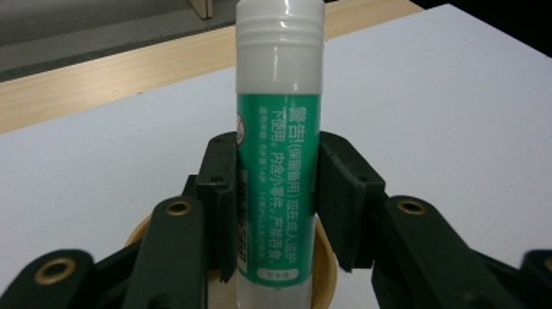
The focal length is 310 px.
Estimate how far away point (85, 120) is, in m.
0.253
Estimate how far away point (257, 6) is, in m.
0.082
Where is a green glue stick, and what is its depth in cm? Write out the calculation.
Position in the image: (281, 18)
Opposite edges: (239, 150), (317, 150)
Apparent span = 317 - 239 = 78 px
True span ≈ 2.2 cm
Distance from the camera = focal length × true span / apparent span = 310 × 2.2 / 78 = 8.7 cm
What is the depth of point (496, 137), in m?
0.257
